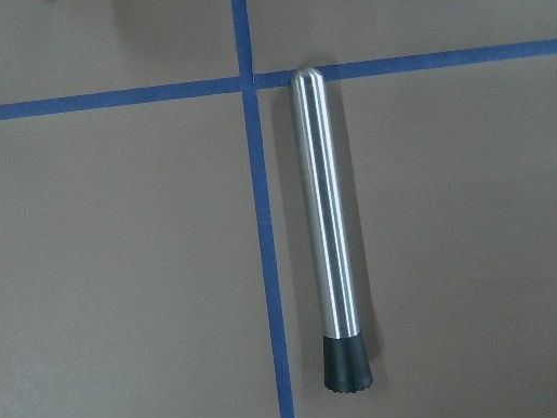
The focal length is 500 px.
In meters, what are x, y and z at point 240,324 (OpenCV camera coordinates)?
(-0.026, 0.080, 0.349)

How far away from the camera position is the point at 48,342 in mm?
343

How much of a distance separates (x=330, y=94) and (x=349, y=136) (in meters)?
0.031

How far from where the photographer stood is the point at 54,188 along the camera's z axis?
1.093 feet

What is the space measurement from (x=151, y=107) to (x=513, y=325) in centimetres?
28.9

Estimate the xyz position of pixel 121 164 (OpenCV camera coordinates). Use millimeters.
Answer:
(-105, -30, 334)

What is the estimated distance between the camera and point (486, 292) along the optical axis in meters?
0.355

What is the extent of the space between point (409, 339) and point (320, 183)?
0.419ft

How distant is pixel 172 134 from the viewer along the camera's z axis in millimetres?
334

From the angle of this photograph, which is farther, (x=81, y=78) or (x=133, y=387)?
(x=133, y=387)

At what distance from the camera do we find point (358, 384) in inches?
13.10

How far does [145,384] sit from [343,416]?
0.461ft

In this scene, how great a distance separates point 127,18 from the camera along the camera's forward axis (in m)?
0.325

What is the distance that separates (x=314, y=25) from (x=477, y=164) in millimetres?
144

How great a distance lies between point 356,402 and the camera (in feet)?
1.175

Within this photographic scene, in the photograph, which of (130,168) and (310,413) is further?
(310,413)

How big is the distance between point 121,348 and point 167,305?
4.4 centimetres

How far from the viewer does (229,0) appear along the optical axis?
327 mm

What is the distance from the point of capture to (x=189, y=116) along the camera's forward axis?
33.3 cm

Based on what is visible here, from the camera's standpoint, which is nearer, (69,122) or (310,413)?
(69,122)

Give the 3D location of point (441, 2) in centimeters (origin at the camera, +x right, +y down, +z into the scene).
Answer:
(10.7, -13.6, 33.4)
